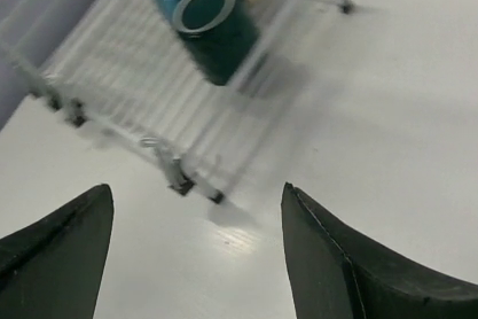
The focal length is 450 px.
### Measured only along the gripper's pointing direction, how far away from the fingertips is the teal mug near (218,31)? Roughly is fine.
0.31 m

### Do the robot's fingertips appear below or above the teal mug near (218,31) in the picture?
below

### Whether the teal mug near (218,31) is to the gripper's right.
yep

